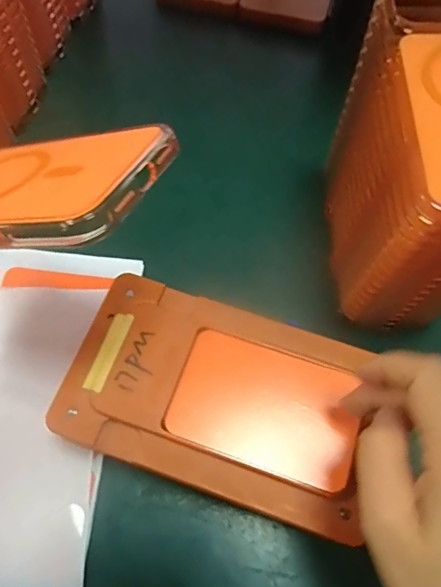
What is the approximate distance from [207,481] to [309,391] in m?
0.081

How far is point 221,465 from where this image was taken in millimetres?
280

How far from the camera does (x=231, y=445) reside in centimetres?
28.2

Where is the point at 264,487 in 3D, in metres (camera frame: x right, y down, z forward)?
(0.025, 0.112, 0.275)

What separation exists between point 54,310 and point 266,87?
355mm

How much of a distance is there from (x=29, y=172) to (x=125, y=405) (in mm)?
144

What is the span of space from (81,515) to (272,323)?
0.185m

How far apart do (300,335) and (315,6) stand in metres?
0.478

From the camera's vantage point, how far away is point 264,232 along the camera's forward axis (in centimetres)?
55.9

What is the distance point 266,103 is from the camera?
551mm

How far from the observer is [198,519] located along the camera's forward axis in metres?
0.327

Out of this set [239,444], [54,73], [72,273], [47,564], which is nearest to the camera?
[239,444]

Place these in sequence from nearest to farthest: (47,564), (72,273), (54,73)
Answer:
1. (47,564)
2. (72,273)
3. (54,73)

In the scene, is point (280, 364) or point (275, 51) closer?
point (280, 364)

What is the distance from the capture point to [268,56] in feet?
1.777

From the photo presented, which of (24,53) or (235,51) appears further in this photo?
(235,51)

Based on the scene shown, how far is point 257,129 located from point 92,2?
0.242 meters

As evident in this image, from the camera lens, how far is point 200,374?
0.975ft

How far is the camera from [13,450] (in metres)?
0.344

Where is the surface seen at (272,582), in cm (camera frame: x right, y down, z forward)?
(3.4, 18.9, 31.1)

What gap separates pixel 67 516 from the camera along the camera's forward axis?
32.3 centimetres

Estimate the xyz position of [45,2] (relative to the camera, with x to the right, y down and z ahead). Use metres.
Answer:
(-0.168, -0.280, 0.455)

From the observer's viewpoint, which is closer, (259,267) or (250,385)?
(250,385)
